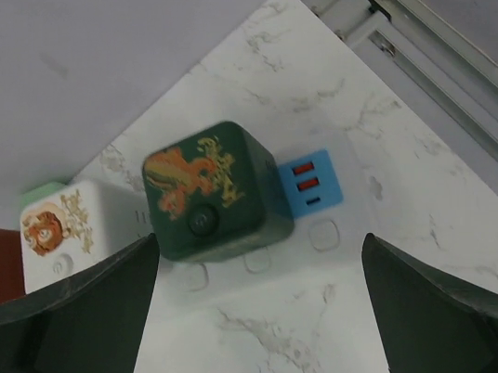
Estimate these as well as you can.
Query: Is the green plug @ <212, 195> less than 3 in away from the gripper tips or not? True or false?
Result: true
Query: What lateral correction lines the TCP up with the strip @ <326, 237>?
Result: 1.5 in to the right
Query: Would a 0.8 in advance of the TCP along its approach vector fall short of the strip @ <326, 237>? True or false?
Result: true
